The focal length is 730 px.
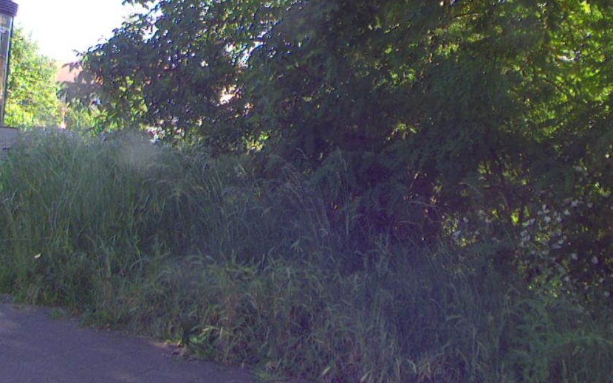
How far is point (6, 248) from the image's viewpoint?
6.30m

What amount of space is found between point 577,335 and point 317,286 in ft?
5.80

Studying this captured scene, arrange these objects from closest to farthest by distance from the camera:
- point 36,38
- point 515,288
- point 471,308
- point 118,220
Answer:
point 471,308
point 515,288
point 118,220
point 36,38

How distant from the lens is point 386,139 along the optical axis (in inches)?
406

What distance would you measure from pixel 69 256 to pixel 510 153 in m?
4.41

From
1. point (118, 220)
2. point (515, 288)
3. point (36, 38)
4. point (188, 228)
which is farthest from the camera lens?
point (36, 38)

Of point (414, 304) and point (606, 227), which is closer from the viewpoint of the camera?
point (414, 304)

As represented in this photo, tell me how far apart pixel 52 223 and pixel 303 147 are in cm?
289

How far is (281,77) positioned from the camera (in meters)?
8.13

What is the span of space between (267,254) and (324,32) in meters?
2.32

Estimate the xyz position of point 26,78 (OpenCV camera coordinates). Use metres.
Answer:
(-17.26, -6.69, 43.15)

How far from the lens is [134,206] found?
632 cm

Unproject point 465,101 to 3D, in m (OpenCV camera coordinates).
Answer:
(1.36, -0.76, 6.54)

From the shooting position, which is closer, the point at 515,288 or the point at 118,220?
the point at 515,288

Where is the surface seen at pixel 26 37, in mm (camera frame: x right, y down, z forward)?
(-16466, -8736, 41066)

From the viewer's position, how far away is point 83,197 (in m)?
6.65

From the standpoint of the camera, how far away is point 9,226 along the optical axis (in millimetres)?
6568

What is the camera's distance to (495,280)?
5922 millimetres

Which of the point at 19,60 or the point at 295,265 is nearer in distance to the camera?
the point at 295,265

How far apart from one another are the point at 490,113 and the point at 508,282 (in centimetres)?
200

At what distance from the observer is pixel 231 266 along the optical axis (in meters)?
5.35

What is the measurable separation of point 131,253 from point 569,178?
390cm

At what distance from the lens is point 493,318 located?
5.04 m
